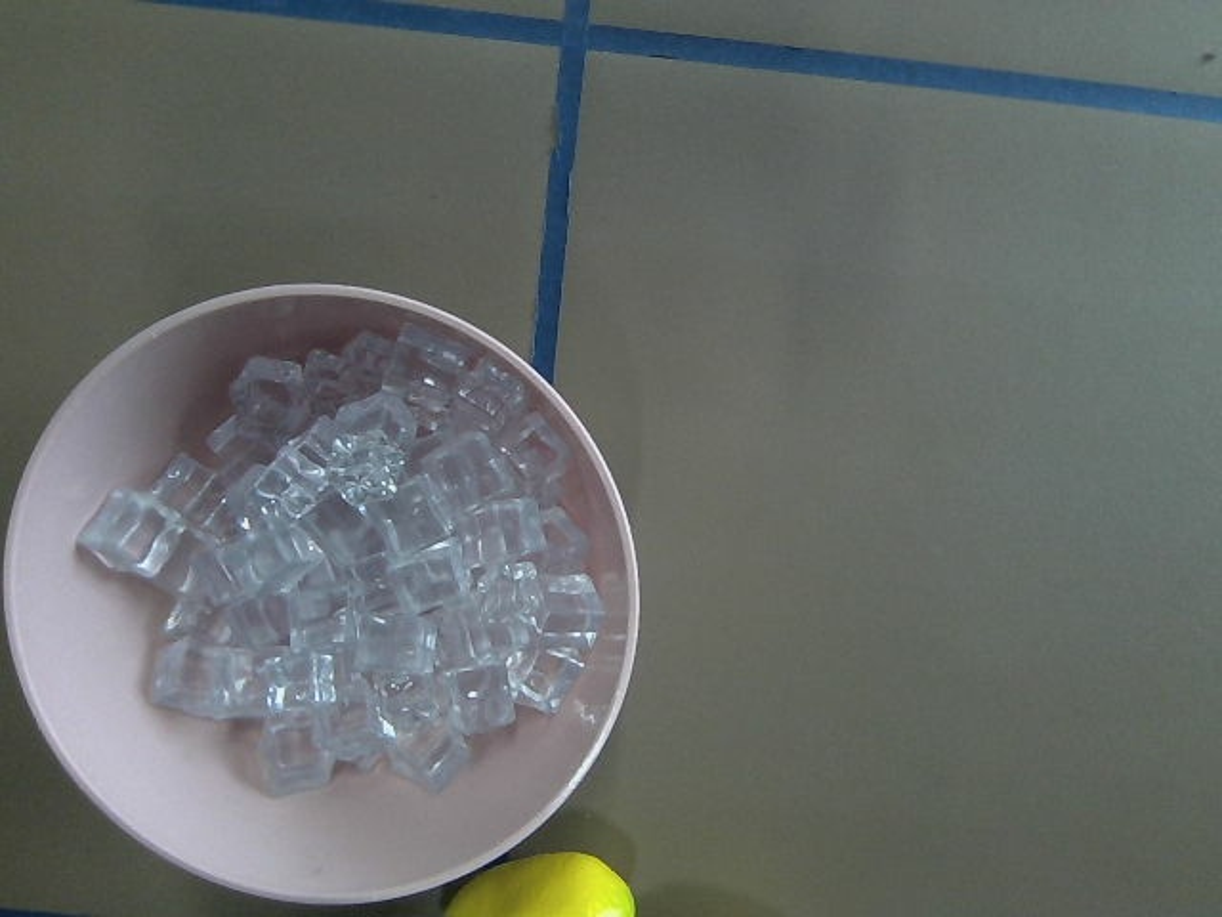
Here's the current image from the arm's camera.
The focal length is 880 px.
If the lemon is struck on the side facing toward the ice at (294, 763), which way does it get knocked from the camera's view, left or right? Right
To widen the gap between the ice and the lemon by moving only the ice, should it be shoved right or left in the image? Left
